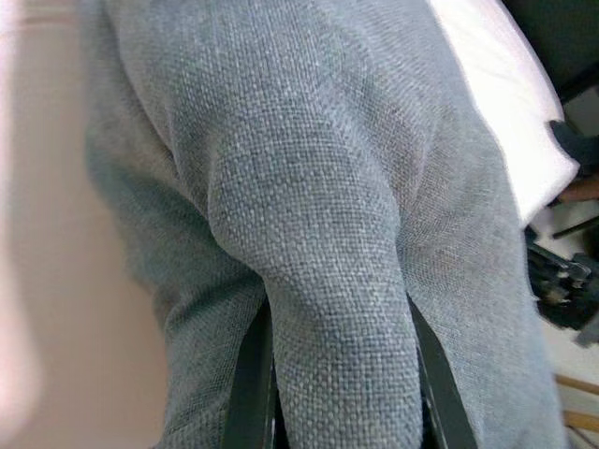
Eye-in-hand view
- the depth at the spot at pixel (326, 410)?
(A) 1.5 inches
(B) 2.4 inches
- B
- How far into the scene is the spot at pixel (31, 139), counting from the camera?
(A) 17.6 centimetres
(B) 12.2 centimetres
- A
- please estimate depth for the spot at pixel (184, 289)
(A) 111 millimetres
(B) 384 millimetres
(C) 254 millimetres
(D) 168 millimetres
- A
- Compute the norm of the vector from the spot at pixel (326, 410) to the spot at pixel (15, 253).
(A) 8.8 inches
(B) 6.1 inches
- B
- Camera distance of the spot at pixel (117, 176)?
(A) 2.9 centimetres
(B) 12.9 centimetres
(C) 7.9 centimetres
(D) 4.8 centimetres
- B
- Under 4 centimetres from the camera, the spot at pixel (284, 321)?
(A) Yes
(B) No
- B
